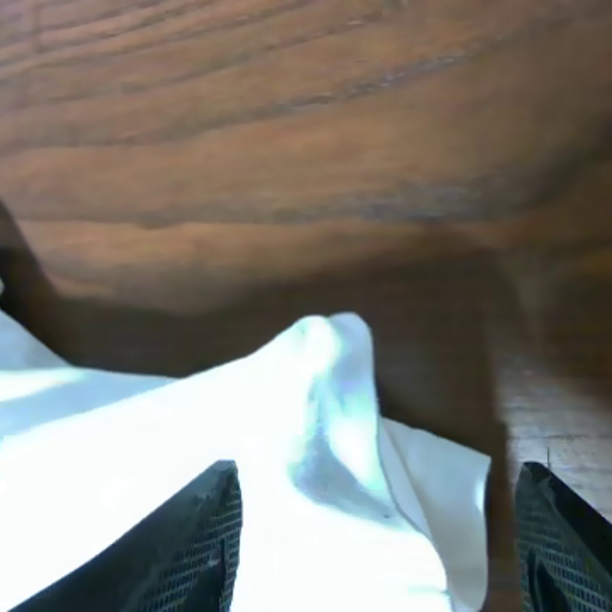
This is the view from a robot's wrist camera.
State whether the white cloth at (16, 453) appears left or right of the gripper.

left

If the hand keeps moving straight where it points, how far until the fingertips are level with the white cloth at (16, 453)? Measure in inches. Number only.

2.2

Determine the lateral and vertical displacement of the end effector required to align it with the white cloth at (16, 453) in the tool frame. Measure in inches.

left by 4.2, down by 1.4

